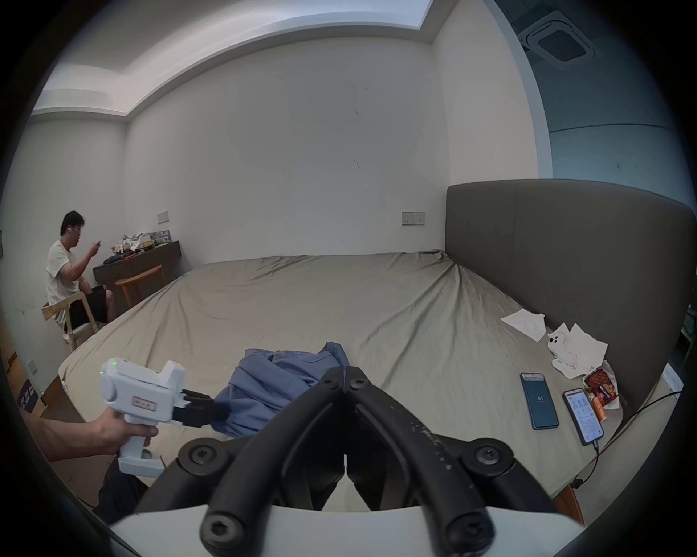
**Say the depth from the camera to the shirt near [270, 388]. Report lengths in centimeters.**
Around 34.2 centimeters.

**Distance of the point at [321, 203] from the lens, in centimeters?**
136.2 centimeters.

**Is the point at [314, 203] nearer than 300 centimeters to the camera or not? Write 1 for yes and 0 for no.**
1

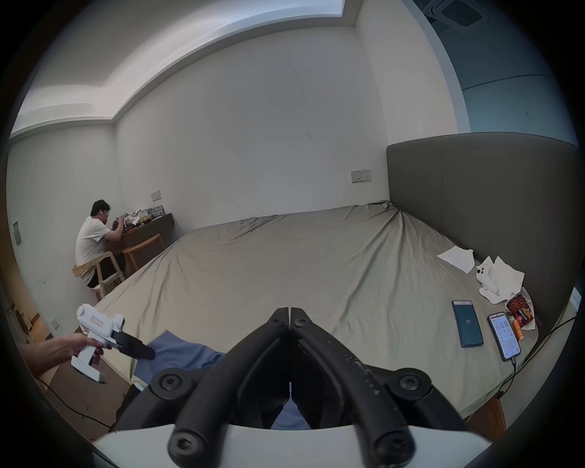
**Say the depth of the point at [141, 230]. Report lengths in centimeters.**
Around 125.6 centimeters.

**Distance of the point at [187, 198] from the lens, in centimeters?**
157.9 centimeters.

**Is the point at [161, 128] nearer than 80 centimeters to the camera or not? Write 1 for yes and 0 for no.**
0

